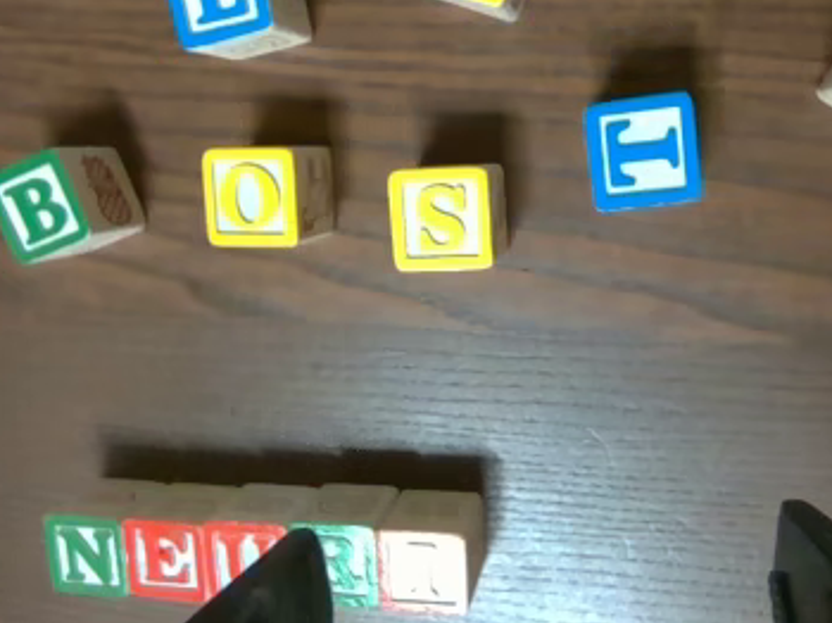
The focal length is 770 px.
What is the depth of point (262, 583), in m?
0.078
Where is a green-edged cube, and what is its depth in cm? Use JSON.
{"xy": [62, 196], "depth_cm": 24.2}
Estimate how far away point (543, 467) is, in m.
0.271
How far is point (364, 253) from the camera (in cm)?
26.4
